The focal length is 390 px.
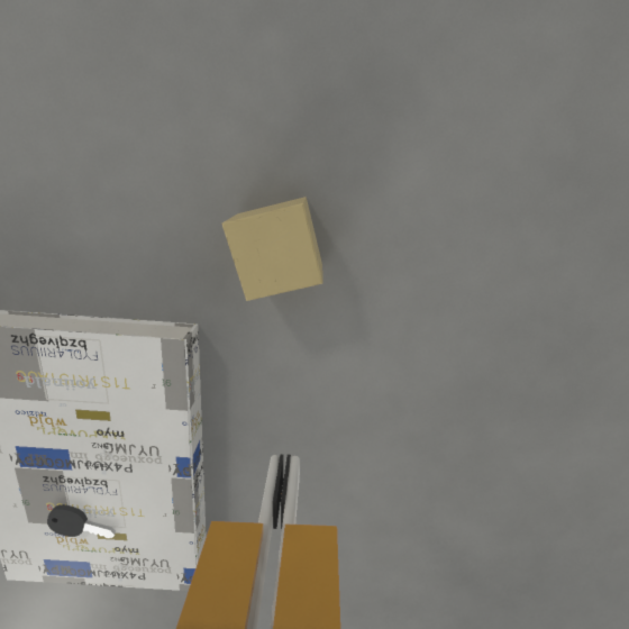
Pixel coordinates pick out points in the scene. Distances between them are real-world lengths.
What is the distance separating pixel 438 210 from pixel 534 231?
0.053m

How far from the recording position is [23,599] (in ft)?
1.037

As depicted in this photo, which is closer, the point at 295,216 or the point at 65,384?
the point at 295,216

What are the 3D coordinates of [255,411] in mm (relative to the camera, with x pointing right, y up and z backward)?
(-38, -62, -249)

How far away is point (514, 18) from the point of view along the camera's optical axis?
0.173 metres

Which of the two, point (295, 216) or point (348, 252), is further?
point (348, 252)

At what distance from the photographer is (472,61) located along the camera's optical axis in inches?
7.04

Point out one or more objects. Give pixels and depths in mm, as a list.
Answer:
- block (274, 248): 174 mm
- book (101, 448): 233 mm
- key (74, 522): 250 mm

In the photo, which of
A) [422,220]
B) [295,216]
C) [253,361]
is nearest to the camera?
[295,216]

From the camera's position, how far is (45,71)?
0.182 meters

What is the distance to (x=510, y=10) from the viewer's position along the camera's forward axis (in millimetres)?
172

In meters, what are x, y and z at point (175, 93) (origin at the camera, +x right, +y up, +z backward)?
(-0.066, 0.105, -0.185)

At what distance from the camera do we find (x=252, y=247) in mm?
174

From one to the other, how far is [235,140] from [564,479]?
0.975ft

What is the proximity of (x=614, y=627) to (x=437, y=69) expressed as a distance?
1.442ft

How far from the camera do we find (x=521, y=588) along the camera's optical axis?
304 millimetres

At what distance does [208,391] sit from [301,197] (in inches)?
5.17

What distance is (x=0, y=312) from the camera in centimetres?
22.5
